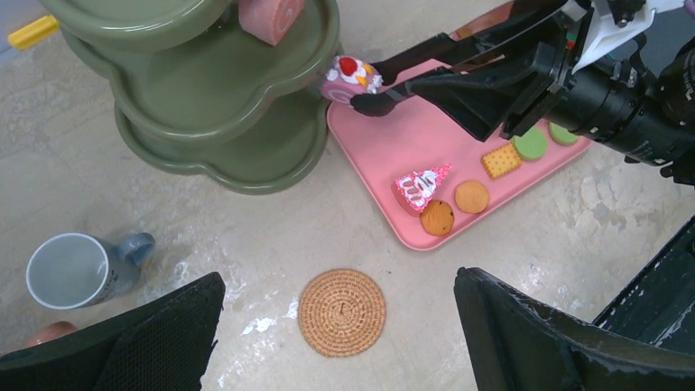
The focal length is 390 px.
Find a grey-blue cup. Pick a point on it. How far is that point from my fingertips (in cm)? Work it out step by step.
Where the fingertips would meet: at (345, 277), depth ≈ 14.8 cm
Grey-blue cup: at (77, 271), depth ≈ 38.3 cm
Forward = object depth - fingertip depth = 38.3 - 14.8 = 23.5 cm
Right of the fingertips ≈ -28.1 cm
Down from the fingertips ≈ 3.5 cm
Straight-line distance = sqrt(forward^2 + right^2 + down^2) = sqrt(23.5^2 + (-28.1)^2 + 3.5^2) = 36.8 cm
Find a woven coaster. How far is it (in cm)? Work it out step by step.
Location: (341, 311)
Opposite edges: (342, 268), (342, 357)
Size in pixels = 357 - 268 = 89 px
Actual size ≈ 9.9 cm
Depth = focal length * actual size / size in pixels = 390 * 9.9 / 89 = 43.4 cm
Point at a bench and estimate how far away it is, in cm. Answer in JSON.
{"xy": [564, 226], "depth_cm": 49.2}
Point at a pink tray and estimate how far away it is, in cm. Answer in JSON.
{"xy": [384, 140], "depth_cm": 48.9}
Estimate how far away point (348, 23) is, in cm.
51.7
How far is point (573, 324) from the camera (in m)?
0.090
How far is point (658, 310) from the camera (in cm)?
47.8
